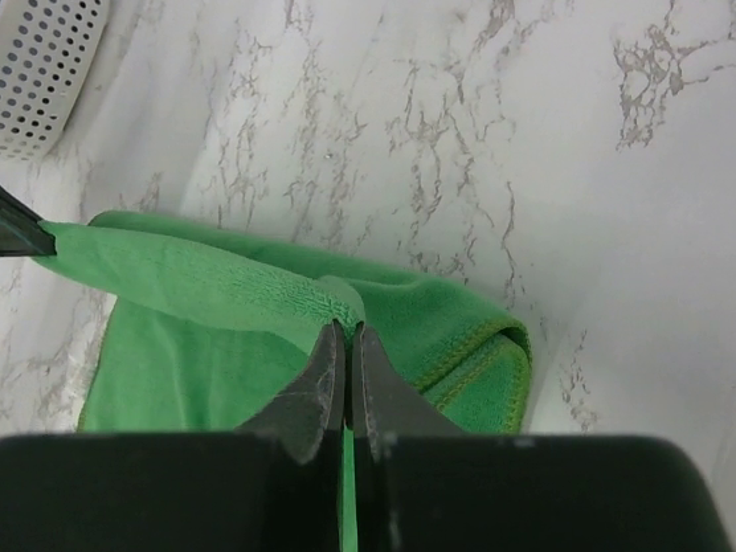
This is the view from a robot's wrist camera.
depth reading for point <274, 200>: 31 centimetres
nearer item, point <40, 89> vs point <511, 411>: point <511, 411>
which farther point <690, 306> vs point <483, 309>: point <483, 309>
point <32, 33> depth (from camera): 41 centimetres
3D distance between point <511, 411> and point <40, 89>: 46 centimetres
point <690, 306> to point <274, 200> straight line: 22 centimetres
